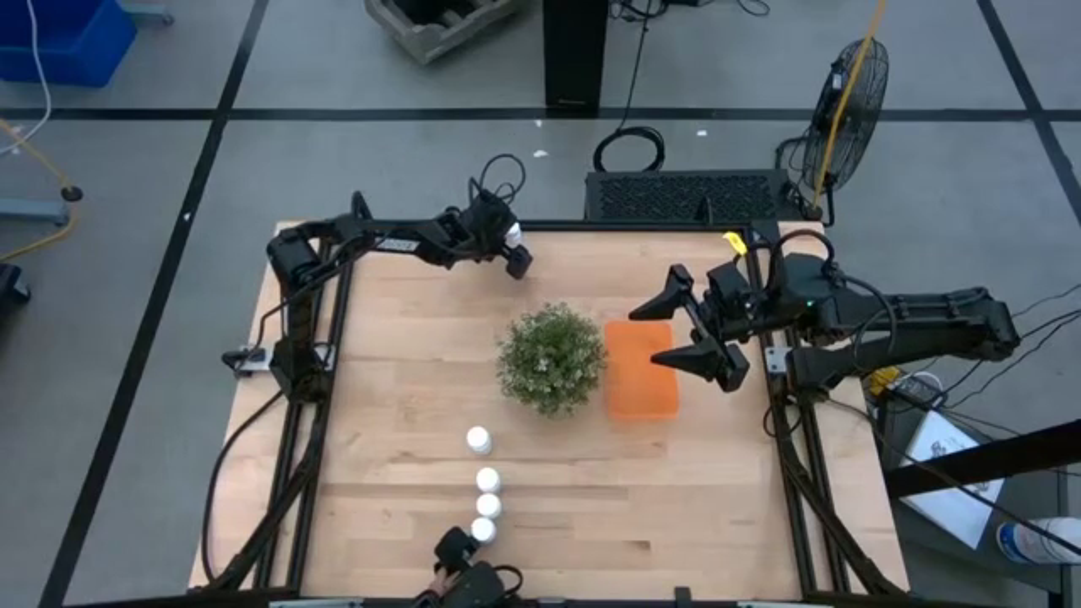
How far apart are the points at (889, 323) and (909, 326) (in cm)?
3.4
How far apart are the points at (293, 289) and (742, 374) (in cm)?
59.3
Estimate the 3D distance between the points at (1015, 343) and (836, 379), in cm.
23.8
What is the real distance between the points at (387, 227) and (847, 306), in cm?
65.6
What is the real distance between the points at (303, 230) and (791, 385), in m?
0.820
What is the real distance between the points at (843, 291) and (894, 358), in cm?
20.5
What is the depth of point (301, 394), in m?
0.957
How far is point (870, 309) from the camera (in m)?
0.688
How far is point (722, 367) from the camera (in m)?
0.632
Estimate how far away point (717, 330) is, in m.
0.660
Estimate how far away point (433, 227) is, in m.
0.917
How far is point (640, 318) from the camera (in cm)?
69.6
